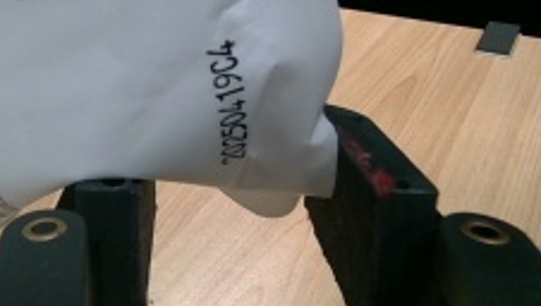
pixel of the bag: 70,10
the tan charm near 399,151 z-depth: Not in view
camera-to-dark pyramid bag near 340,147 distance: Not found
